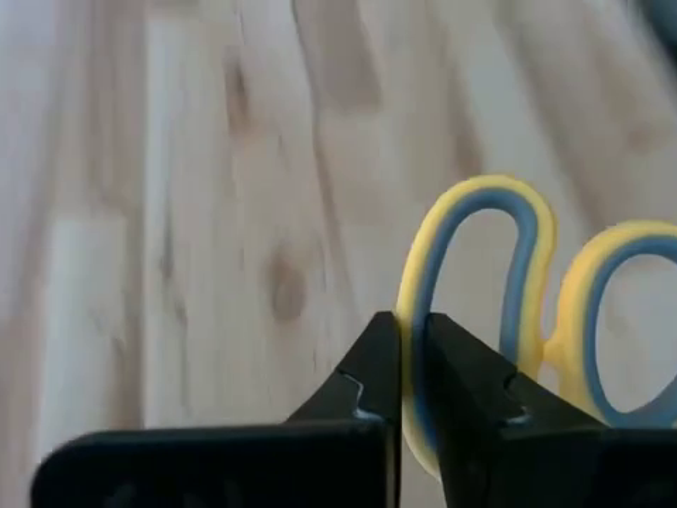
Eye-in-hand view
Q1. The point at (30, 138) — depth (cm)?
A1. 26.1 centimetres

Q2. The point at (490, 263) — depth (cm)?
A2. 22.2 centimetres

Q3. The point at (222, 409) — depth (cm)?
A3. 19.9 centimetres

